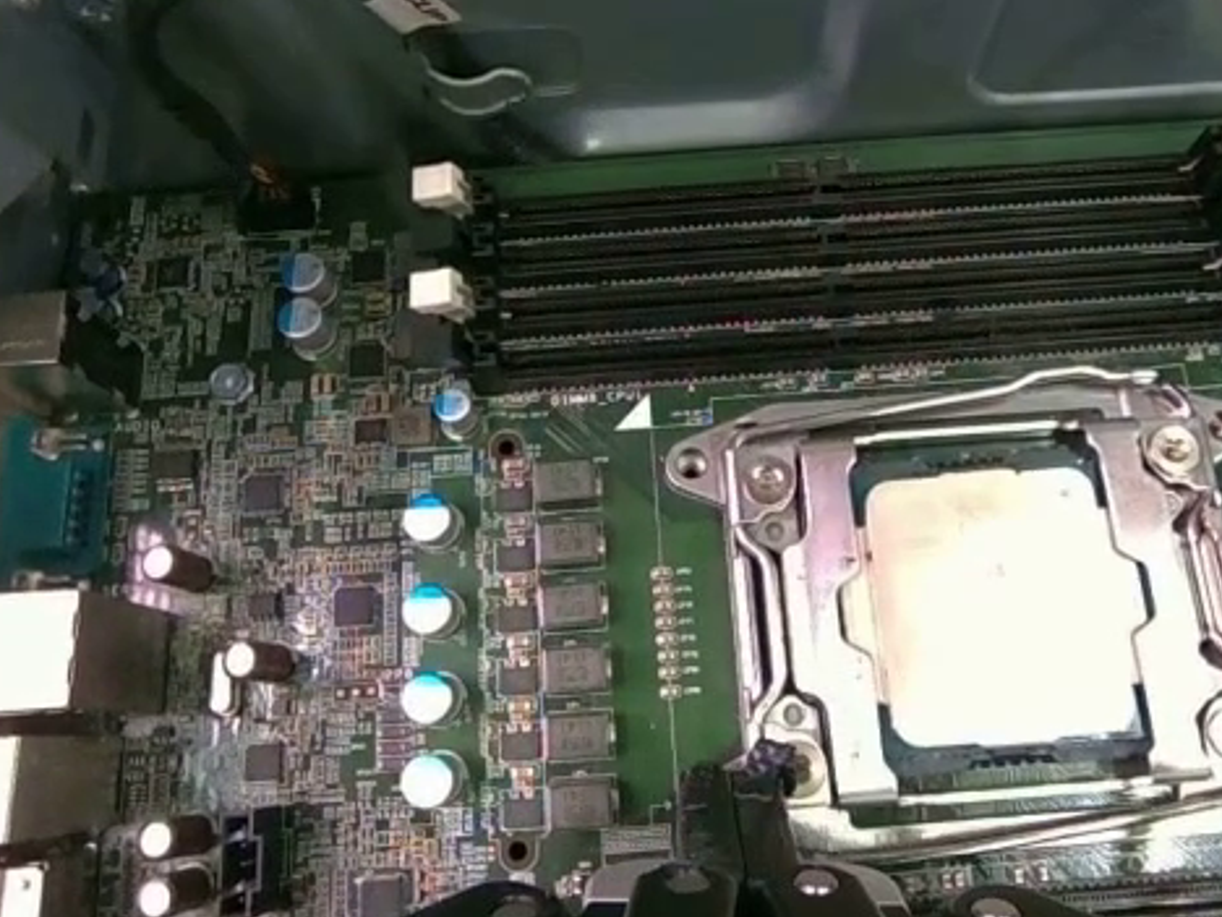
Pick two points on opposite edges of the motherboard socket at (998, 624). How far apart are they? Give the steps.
True size: about 7.5 cm
Endpoints: (969, 385), (1026, 844)
Size in the image = sqrt((1026 - 969)^2 + (844 - 385)^2) = 463 px
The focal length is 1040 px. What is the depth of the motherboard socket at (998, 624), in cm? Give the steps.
Distance = focal length * true size / size in the image = 1040 * 7.5 / 463 = 16.8 cm
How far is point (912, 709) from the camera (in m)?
0.163
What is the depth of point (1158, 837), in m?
0.162
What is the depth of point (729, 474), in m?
0.179
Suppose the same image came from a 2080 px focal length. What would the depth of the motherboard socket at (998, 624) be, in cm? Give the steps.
Distance = focal length * true size / size in the image = 2080 * 7.5 / 463 = 33.7 cm
